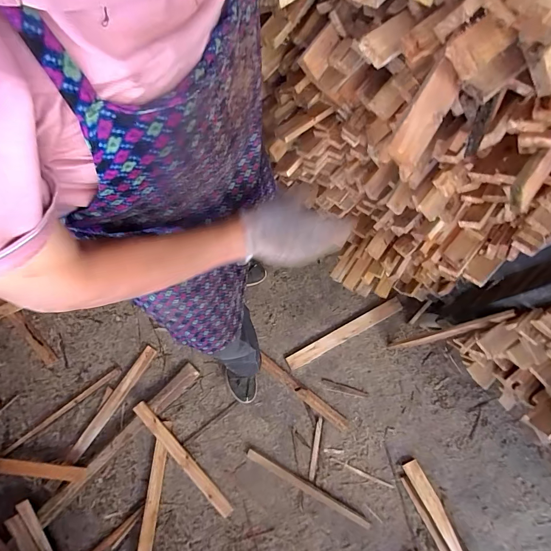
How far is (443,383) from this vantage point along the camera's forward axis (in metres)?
1.22

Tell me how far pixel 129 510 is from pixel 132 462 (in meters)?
0.15

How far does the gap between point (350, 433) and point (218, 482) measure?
495 millimetres

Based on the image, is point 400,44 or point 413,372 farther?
point 413,372

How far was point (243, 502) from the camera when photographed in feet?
3.68

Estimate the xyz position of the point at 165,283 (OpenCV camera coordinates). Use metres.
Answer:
(-0.127, 0.010, 0.378)

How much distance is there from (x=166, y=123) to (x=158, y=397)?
1.18 metres

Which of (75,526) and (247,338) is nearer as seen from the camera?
(247,338)

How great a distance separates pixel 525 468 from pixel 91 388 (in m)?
1.59

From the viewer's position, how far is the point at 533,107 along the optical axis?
0.43 meters

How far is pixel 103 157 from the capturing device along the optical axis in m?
0.22

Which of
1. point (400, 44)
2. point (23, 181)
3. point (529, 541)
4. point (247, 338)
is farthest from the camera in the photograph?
point (529, 541)

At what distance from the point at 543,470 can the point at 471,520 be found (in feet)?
1.00

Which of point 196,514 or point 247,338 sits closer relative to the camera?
point 247,338

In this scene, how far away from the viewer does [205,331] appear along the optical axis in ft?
2.20

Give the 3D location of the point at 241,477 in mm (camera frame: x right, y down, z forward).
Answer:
(-118, 709, 1150)

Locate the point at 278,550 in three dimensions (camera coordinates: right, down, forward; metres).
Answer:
(0.009, 0.915, 1.090)

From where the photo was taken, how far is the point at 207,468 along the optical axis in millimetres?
1153

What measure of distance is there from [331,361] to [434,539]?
650 millimetres

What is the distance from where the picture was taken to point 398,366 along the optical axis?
125.1 cm

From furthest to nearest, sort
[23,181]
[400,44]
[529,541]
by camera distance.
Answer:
[529,541], [400,44], [23,181]

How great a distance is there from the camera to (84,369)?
4.190 ft

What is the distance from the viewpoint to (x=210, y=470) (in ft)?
3.78
